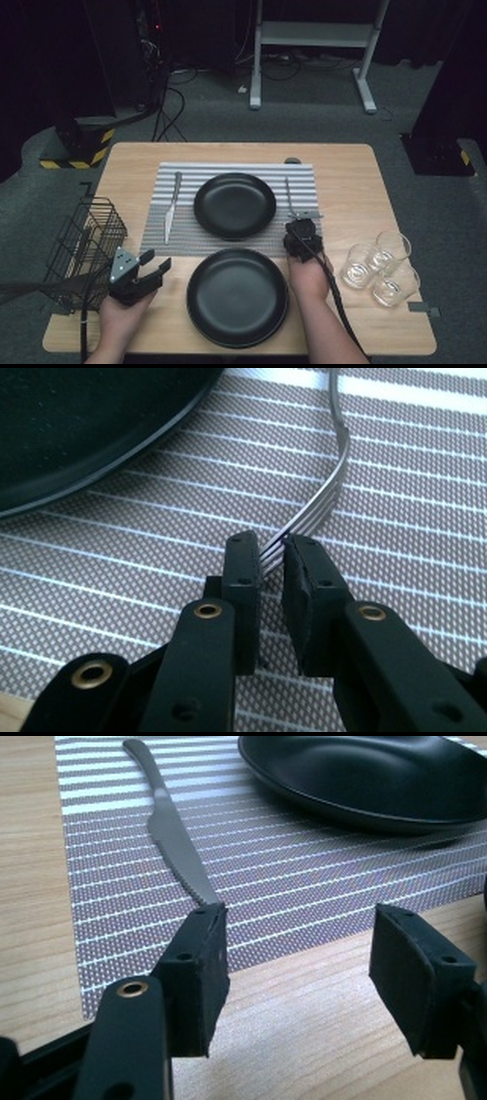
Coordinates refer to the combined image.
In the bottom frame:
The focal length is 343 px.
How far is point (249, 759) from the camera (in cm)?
23.8
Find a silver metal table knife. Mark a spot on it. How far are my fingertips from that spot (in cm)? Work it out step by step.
Where the fingertips would meet: at (296, 934), depth ~ 11.4 cm
Silver metal table knife: at (169, 833), depth ~ 20.9 cm
Ahead = object depth - fingertip depth = 20.9 - 11.4 = 9.5 cm
Right of the fingertips ~ -7.0 cm
Down from the fingertips ~ -5.6 cm
Distance = sqrt(ahead**2 + right**2 + down**2) = sqrt(9.5**2 + (-7.0)**2 + (-5.6)**2) = 13.1 cm
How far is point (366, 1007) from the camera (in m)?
0.138
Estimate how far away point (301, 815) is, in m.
0.244
